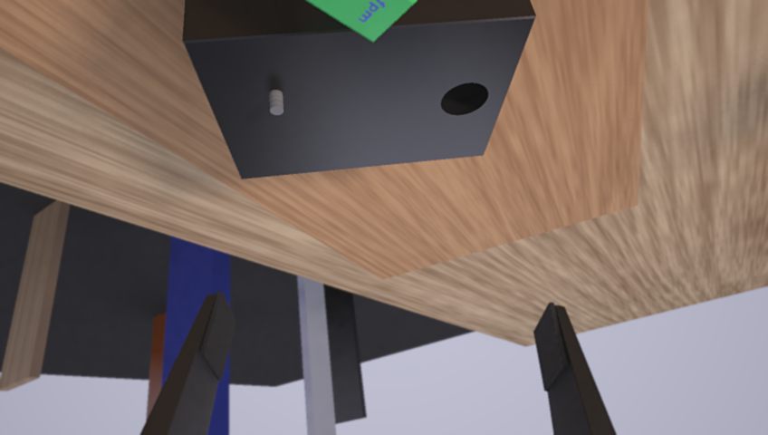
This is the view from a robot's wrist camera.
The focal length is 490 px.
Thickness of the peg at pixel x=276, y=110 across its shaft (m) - 0.004m
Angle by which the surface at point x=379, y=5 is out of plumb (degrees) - 90 deg
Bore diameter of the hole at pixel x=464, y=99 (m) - 0.017m
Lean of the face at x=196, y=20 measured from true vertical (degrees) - 0 deg
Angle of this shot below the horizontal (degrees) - 27 deg
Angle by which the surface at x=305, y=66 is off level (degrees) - 0 deg
